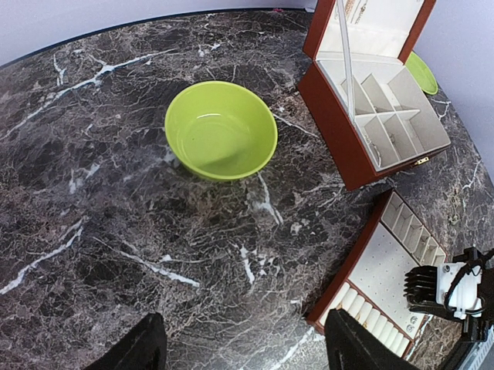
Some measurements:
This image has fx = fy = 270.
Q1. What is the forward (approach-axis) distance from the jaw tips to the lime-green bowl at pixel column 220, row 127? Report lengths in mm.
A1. 237mm in the pointing direction.

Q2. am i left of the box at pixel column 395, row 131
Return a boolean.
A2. True

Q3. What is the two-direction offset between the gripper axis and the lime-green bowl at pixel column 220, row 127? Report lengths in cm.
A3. Move 2.7cm left and 2.7cm up.

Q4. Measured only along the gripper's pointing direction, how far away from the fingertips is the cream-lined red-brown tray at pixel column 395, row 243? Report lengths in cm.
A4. 17.9cm more.

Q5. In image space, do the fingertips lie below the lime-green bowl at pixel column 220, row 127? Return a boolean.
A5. True.

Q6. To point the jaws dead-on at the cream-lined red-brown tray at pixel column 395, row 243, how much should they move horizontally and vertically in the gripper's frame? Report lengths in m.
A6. You'd move 0.195m right and 0.100m down.

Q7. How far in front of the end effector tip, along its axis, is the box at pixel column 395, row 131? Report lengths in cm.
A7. Roughly 31.2cm ahead of the tips.

